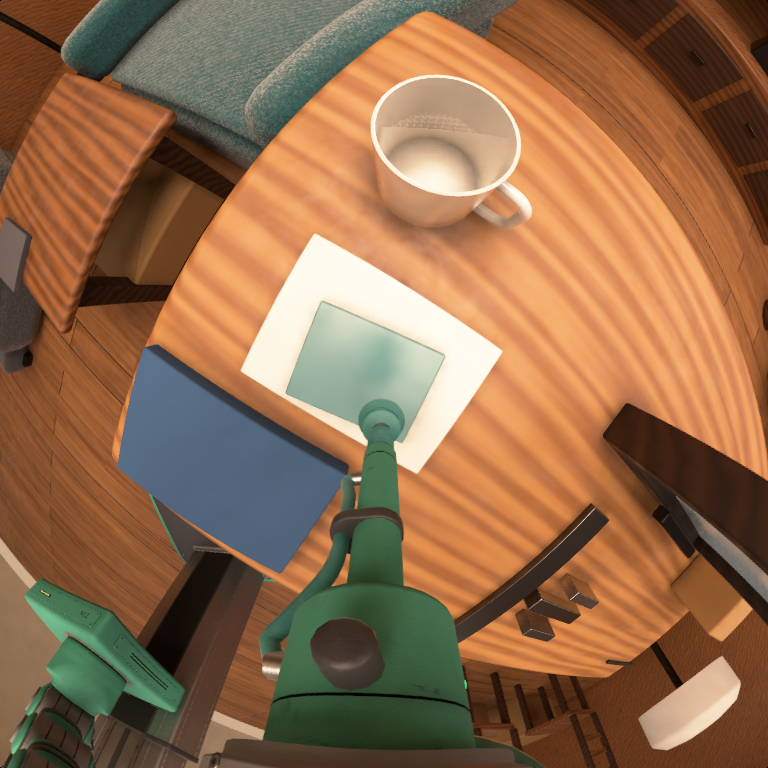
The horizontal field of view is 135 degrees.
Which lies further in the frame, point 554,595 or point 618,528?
point 554,595

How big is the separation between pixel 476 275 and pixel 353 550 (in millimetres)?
280

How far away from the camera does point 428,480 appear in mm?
357

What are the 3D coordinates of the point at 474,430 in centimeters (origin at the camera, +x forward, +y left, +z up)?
(34.2, -9.8, -5.0)

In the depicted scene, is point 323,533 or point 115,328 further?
point 115,328

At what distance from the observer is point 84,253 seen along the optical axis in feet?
1.47

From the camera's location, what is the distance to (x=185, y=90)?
46.1 cm

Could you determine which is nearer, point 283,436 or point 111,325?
point 283,436

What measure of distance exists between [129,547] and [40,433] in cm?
88.3

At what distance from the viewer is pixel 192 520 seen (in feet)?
1.14

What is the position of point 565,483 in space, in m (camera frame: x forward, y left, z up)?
(0.361, -0.232, -0.127)

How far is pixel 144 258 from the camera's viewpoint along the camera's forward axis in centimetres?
71.7

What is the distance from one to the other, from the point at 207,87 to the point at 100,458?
5.349 ft

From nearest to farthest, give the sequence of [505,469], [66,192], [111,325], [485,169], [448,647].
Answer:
1. [448,647]
2. [485,169]
3. [505,469]
4. [66,192]
5. [111,325]

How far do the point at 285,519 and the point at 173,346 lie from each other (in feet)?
0.78

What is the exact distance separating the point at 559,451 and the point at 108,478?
1867mm

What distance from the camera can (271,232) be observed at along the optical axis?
292 millimetres

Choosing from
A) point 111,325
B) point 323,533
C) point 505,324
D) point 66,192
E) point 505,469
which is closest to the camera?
point 505,324

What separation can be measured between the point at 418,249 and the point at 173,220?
82.3 cm

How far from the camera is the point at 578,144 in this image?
259 millimetres

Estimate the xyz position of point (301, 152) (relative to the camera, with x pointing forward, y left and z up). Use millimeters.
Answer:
(271, 85, 238)

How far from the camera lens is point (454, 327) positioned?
0.31 metres

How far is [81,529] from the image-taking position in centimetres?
131.8
